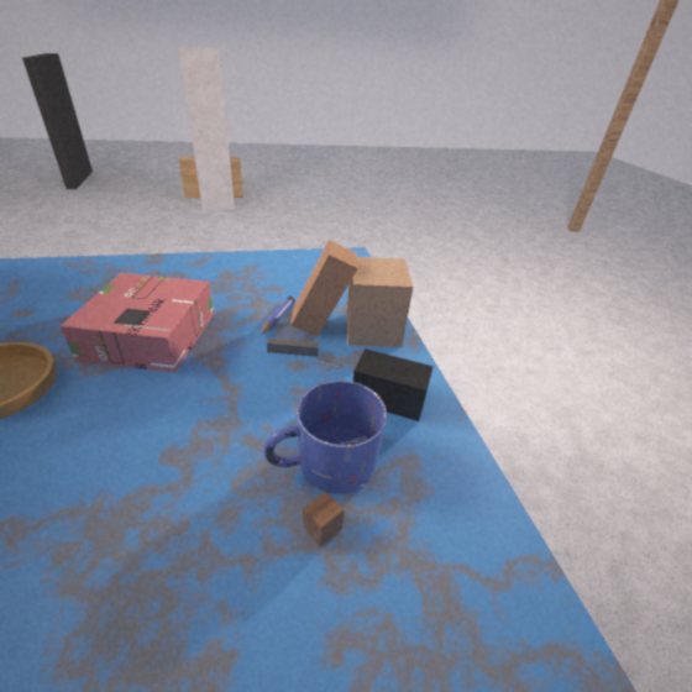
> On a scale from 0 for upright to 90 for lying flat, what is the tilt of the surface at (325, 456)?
0°.
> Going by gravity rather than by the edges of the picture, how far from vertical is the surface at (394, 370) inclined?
90°.
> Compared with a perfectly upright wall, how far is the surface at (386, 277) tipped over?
90°.
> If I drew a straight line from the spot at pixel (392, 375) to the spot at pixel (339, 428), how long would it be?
81 mm.
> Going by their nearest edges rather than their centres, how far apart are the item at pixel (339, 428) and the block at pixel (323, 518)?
17 mm.
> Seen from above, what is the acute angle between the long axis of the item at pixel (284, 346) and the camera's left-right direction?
3°.
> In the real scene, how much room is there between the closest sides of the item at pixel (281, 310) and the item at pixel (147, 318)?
81 mm.
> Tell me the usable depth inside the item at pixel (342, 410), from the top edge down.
64 mm.
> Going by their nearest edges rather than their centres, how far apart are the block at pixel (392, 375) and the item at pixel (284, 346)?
69 mm.
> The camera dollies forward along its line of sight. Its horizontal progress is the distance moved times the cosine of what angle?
37°.
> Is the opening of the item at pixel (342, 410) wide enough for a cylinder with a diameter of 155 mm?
No.
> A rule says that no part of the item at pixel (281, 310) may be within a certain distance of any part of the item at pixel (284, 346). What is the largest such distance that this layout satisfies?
24 mm.
